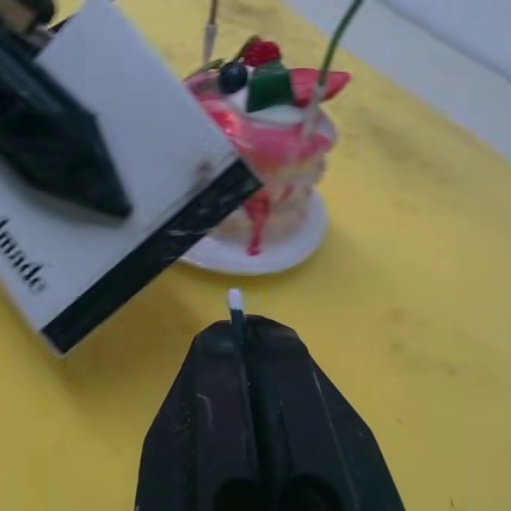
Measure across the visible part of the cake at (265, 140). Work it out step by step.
Physical size ≈ 9.6 cm
Edges: (249, 42), (282, 241)
Size in pixels = √((282 − 249)² + (241 − 42)²) = 202 px
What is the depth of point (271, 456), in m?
0.063
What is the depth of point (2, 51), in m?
0.135
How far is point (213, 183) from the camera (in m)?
0.131
